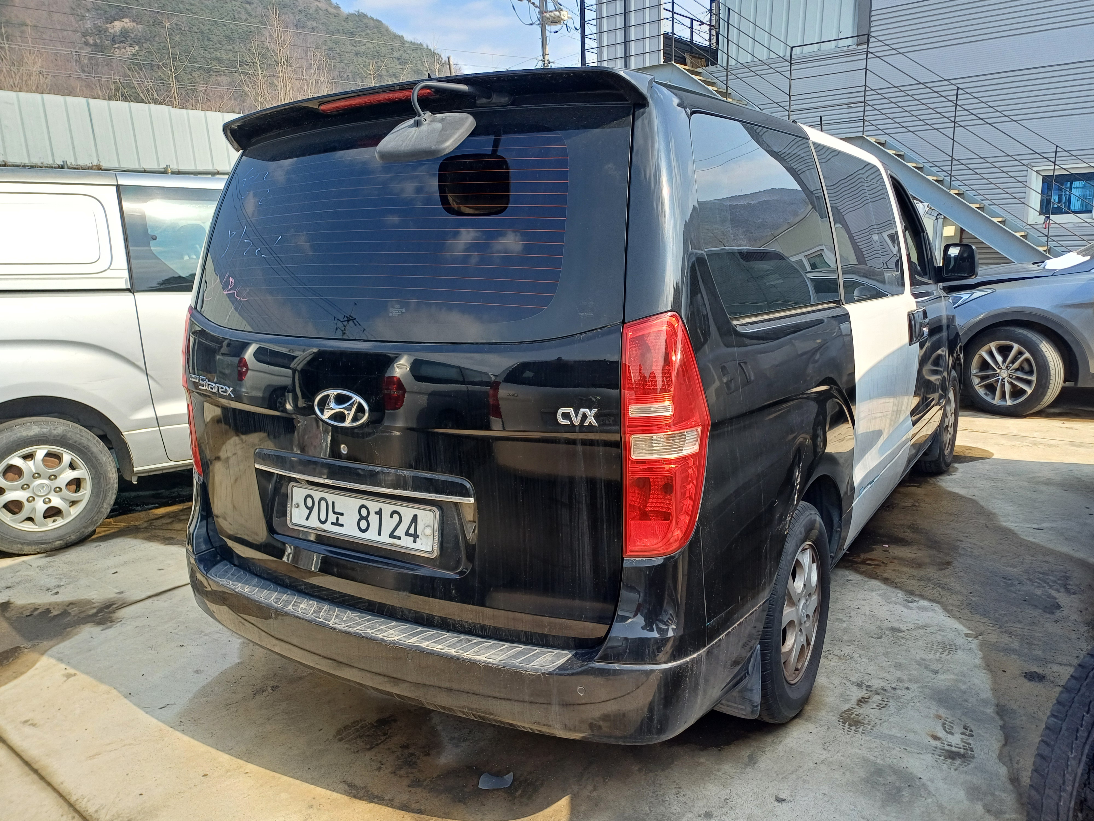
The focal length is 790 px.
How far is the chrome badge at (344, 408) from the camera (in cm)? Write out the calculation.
Edges: (314, 408), (368, 408)
Physical size ≈ 13.9 cm
Size in the image = 368 − 314 = 54 px
Distance = focal length × physical size / size in the image = 790 × 13.9 / 54 = 203.4 cm
